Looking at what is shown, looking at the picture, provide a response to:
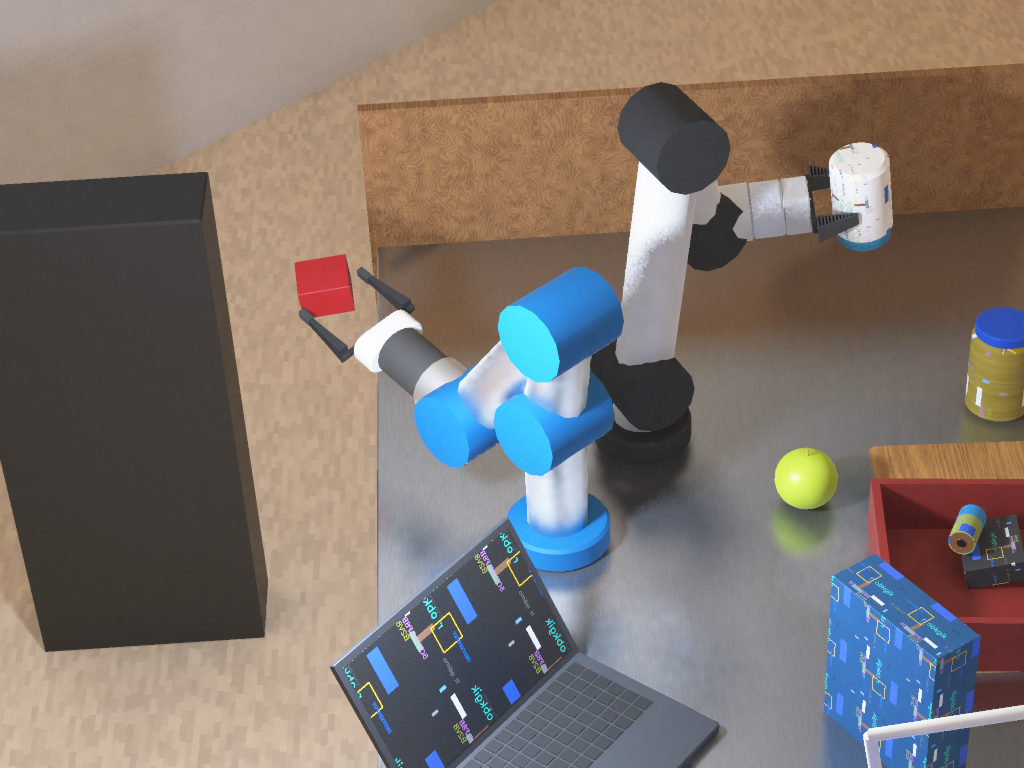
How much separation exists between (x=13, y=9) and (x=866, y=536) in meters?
2.44

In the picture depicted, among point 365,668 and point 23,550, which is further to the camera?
point 23,550

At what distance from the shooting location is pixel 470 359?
2.99 m

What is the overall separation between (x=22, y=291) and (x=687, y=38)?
2.50 meters

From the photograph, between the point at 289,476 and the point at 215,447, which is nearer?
the point at 215,447

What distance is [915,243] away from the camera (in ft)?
10.44

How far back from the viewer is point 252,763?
3309 millimetres

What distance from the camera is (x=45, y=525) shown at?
3.37 meters

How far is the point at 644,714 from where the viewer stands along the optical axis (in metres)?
2.40

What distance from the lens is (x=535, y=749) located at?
236.0cm

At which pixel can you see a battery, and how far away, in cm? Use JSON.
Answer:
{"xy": [967, 529], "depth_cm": 253.6}

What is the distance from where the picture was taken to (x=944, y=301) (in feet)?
10.02

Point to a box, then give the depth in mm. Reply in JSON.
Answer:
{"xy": [898, 664], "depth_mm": 2238}

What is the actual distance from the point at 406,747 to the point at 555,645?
9.67 inches

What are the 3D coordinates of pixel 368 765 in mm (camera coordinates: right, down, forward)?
(-222, 591, 3295)

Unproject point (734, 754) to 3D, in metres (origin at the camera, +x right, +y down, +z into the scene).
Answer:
(0.247, 0.411, 2.359)

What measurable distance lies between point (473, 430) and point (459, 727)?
401 millimetres

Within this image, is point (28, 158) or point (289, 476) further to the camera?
point (28, 158)

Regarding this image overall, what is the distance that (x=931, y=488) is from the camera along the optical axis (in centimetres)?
261.0
